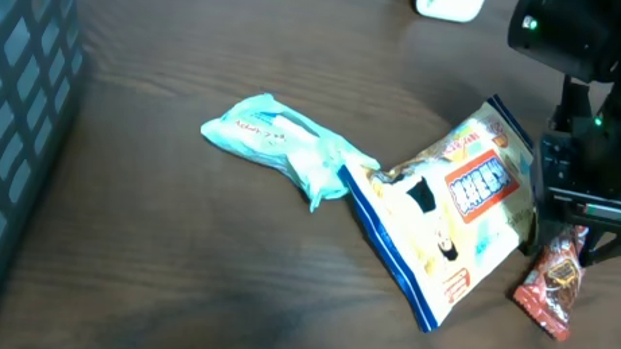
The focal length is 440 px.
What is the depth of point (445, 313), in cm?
31.5
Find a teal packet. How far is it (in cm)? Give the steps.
Position in the image: (263, 132)
Endpoints: (232, 108), (348, 189)
Size in the image = sqrt((348 - 232)^2 + (189 - 108)^2) = 141 px
True size: about 11.3 cm
Distance from the camera = focal length * true size / size in the image = 440 * 11.3 / 141 = 35.3 cm
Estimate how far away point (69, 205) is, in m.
0.30
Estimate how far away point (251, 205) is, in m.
0.34
